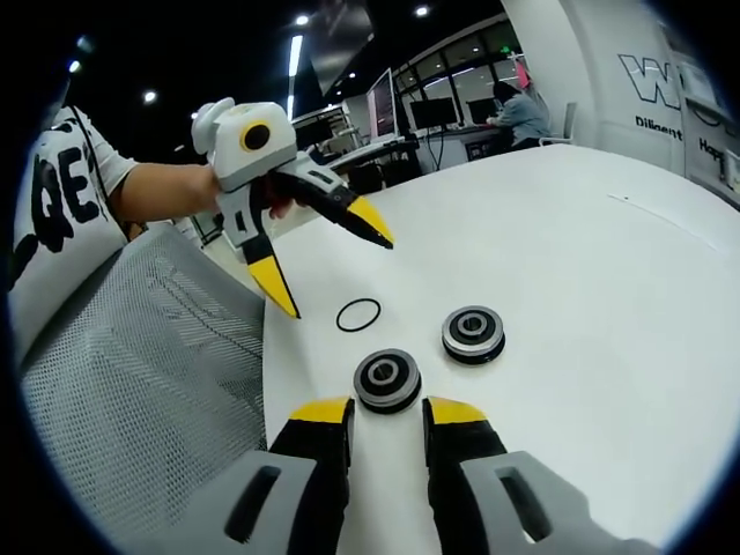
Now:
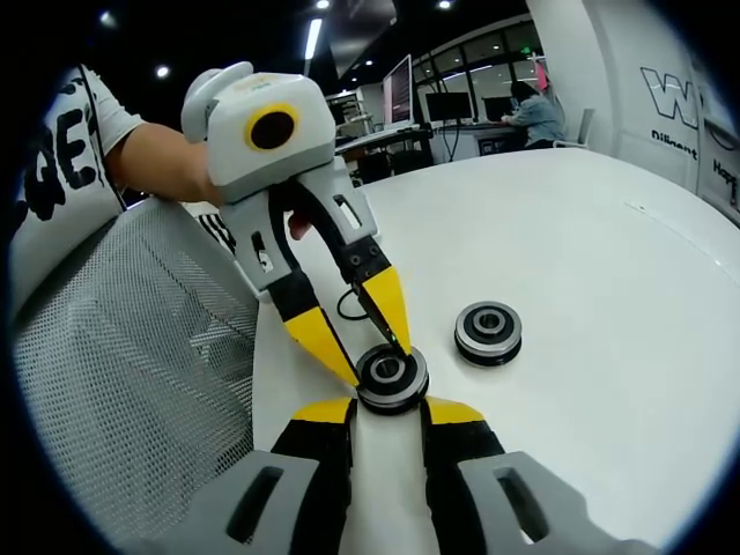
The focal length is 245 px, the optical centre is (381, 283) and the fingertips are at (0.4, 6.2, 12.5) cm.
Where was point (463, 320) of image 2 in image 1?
[448, 325]
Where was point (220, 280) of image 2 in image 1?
[225, 303]
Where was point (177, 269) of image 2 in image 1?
[184, 295]
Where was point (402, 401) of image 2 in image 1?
[397, 400]
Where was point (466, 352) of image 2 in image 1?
[453, 353]
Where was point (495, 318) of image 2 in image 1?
[478, 321]
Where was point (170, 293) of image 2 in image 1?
[180, 317]
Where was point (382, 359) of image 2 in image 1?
[377, 363]
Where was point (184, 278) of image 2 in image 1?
[191, 302]
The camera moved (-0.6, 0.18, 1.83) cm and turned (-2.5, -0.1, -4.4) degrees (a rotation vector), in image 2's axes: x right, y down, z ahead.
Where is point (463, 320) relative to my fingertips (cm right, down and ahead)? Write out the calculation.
Same point in image 1: (448, 325)
Lens distortion: small
With the camera's turn undone = (448, 325) rotated by (2.5, 0.1, 4.4) degrees = (445, 319)
Disparity in x = 445 - 463 = -18 px
Pixels from centre = 445 - 381 = 64 px
Depth = (focal length · move right - pixels from centre · move ahead) / disparity = (245 · (-0.6) - 64 · 1.83) / (-18) = (-147 - 117.12) / (-18) = -264.12 / (-18) = 14.7 cm
Right of the camera ≈ 5.2 cm
Down from the camera ≈ 2.3 cm
Offset = (right, down, depth) - fingertips = (5.2, 2.3, 14.7) - (0.4, 6.2, 12.5) = (4.8, -3.9, 2.2) cm
Would closing now pinch that exact spot? no
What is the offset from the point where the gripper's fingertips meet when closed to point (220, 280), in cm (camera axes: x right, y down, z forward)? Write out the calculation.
Same point in image 1: (225, 303)
Lens distortion: too large to triangulate
Estimated depth ≈ 23.8 cm
Right of the camera ≈ -18.5 cm
Down from the camera ≈ -0.4 cm
Offset = (right, down, depth) - fingertips = (-18.5, -0.4, 23.8) - (0.4, 6.2, 12.5) = (-18.9, -6.6, 11.3) cm
Would closing now pinch that exact spot? no
